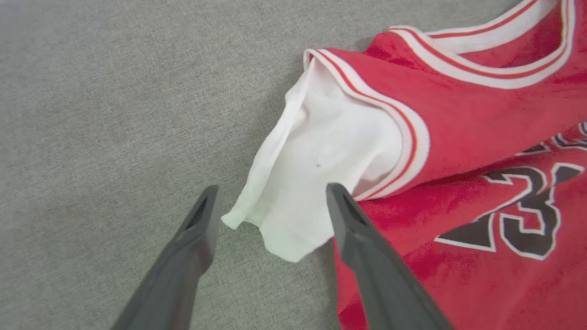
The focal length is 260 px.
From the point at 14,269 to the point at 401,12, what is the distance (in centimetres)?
35.6

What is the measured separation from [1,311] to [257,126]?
216 millimetres

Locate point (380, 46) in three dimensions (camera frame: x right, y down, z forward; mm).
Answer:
(68, -92, 201)

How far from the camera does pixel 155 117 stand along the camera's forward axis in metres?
0.185

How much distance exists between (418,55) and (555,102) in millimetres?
110

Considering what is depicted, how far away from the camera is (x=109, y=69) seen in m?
0.190

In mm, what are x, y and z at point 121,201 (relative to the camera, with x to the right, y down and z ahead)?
(-119, 25, 173)

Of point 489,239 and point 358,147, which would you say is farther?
point 489,239

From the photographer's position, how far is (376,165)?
0.154 meters

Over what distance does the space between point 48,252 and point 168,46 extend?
0.566 ft

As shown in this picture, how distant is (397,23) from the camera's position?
0.221m

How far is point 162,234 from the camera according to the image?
17.3 cm

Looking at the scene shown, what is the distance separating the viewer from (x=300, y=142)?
0.163 metres

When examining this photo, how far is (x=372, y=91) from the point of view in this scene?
16.5 cm

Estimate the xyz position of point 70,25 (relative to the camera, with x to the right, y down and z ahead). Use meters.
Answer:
(-0.188, -0.118, 0.196)

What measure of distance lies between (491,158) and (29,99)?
342 millimetres

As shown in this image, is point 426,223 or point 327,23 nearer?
point 426,223

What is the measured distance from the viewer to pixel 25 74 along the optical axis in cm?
18.4

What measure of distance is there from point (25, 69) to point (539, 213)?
16.08 inches

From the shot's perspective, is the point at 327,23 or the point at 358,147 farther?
the point at 327,23

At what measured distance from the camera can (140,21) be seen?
0.201 metres
